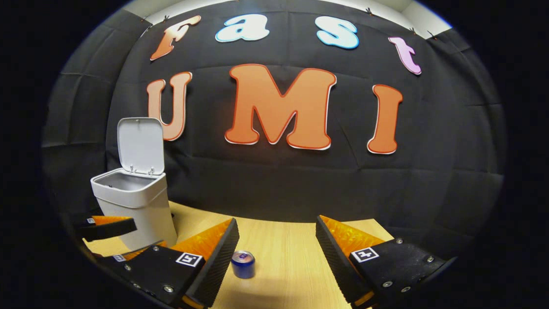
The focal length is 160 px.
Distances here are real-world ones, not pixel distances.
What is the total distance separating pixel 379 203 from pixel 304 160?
49.6cm

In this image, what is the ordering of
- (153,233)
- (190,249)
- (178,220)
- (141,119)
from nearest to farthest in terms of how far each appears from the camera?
(190,249), (153,233), (141,119), (178,220)

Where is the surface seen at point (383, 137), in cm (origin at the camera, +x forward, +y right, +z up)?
(54.9, 46.0, 7.9)

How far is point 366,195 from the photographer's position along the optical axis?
0.63 m

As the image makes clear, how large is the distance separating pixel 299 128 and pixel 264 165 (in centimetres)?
20.1

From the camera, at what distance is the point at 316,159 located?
1.912 feet

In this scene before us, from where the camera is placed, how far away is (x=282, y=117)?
541mm

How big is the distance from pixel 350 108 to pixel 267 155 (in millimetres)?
378

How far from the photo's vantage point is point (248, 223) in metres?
0.65

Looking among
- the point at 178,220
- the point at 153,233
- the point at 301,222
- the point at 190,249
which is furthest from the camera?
the point at 301,222

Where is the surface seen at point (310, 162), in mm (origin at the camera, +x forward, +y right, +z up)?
(587, 138, -35)

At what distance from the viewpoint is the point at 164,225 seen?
36.1 cm

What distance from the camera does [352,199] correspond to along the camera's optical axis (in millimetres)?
632

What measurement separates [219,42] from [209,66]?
155 millimetres

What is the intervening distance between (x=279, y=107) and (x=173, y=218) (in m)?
0.72

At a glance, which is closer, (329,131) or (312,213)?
(329,131)

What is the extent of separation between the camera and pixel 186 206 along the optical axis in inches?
27.03

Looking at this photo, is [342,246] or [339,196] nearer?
[342,246]

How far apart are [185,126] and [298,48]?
0.59 meters

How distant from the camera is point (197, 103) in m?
0.54

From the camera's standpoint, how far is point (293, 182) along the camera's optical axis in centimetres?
61.2

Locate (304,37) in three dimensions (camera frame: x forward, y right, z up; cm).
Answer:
(48.4, 13.5, 56.3)
